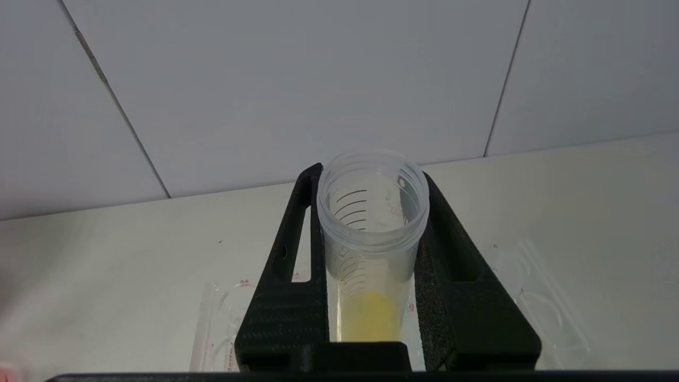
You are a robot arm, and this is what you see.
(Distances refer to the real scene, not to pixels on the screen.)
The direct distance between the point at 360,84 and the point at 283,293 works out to 30.4 cm.
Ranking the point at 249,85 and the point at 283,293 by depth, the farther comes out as the point at 249,85.
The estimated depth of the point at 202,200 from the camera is 41.5 cm.
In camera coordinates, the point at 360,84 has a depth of 34.9 cm.
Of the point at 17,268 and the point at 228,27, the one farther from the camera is the point at 17,268.
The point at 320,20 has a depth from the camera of 30.3 cm.
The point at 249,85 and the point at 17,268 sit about 31.5 cm from each other.
